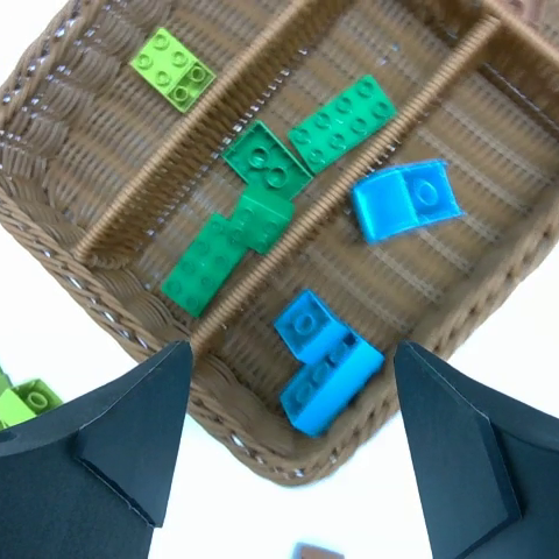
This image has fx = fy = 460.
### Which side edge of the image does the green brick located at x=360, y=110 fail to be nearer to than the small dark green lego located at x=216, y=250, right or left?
left

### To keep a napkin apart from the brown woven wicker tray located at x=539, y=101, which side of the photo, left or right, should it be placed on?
left

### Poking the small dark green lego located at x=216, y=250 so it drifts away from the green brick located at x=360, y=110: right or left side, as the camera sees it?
right

